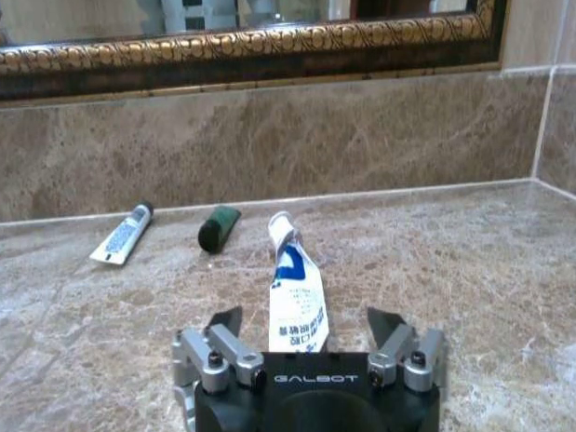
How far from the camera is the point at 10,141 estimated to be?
0.425 metres

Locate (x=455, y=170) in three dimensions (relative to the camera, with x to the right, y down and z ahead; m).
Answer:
(0.256, -0.052, 0.461)

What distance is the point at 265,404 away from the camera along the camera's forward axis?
119mm

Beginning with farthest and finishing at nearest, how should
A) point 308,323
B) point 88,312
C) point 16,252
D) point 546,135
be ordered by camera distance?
point 546,135 → point 16,252 → point 88,312 → point 308,323

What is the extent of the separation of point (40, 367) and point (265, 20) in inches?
14.55

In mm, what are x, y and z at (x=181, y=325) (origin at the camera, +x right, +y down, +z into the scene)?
(-88, 68, 251)

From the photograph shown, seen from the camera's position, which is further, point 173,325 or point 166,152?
point 166,152

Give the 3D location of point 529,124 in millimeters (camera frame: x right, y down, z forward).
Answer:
(357, -102, 446)

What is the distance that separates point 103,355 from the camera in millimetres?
229

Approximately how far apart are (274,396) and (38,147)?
47.9cm

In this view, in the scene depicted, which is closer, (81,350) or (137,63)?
(81,350)

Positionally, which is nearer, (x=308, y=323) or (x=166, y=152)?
(x=308, y=323)

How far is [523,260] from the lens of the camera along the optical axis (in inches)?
11.58

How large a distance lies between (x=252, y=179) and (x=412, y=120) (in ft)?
0.794

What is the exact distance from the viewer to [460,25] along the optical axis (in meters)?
0.398

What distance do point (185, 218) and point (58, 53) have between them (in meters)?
0.221

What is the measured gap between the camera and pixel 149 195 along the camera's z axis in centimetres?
45.1

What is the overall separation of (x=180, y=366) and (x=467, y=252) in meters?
0.288

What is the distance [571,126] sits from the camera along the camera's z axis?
0.402 meters

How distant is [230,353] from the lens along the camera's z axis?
5.53 inches

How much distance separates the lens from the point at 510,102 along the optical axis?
0.438 m

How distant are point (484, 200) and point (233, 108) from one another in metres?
0.361

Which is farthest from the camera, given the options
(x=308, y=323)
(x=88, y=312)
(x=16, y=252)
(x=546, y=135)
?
(x=546, y=135)
